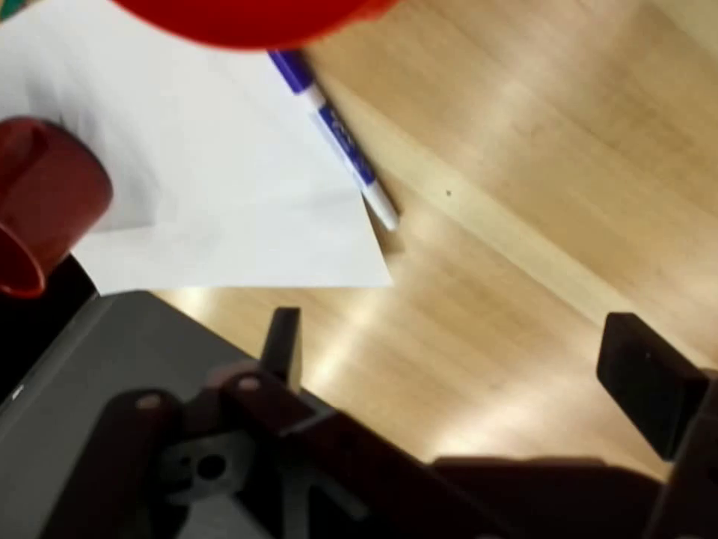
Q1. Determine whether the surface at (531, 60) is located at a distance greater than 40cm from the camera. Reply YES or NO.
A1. NO

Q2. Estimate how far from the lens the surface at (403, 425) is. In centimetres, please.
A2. approx. 48.5cm

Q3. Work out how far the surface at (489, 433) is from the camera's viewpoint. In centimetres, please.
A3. approx. 44.7cm

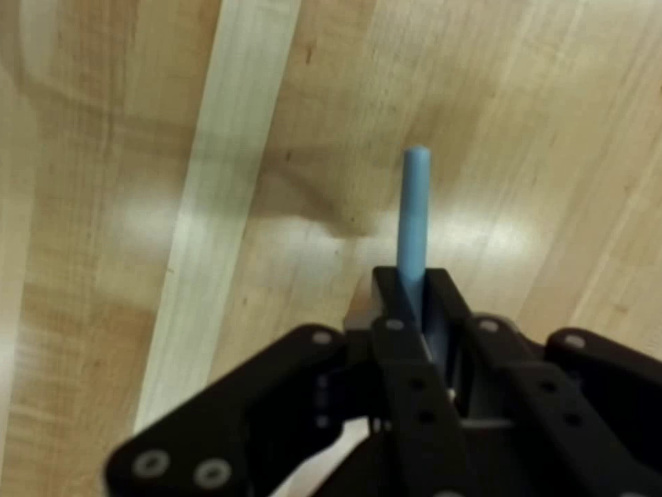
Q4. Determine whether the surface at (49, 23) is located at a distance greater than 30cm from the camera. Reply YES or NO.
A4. NO

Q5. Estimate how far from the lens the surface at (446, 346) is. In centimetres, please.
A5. approx. 14.1cm

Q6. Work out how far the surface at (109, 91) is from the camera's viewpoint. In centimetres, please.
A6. approx. 18.4cm

